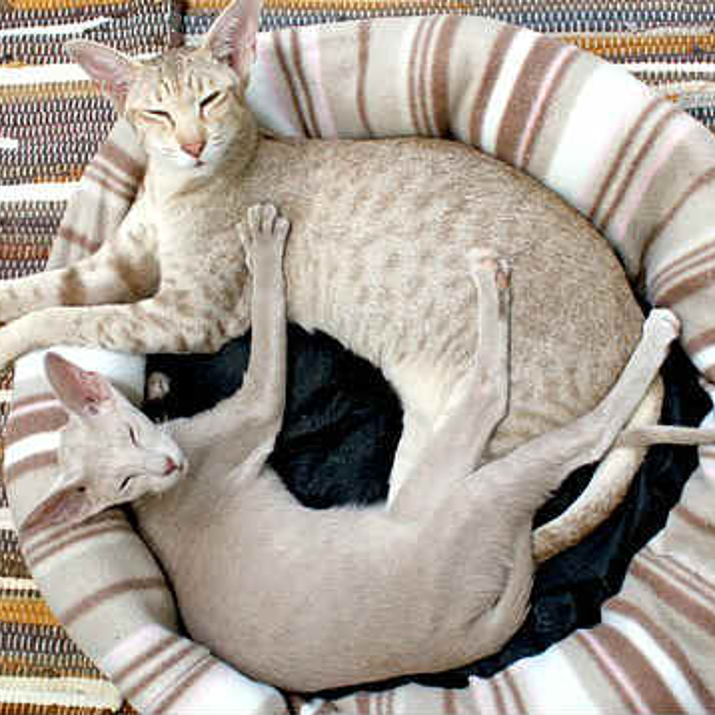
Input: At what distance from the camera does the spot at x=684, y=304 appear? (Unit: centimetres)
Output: 109.2
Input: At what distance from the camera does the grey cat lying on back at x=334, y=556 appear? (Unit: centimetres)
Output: 104.9
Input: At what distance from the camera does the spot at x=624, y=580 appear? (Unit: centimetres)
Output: 109.2
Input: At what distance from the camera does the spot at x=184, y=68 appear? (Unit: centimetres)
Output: 107.8
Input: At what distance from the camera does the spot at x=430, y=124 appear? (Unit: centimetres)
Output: 115.8
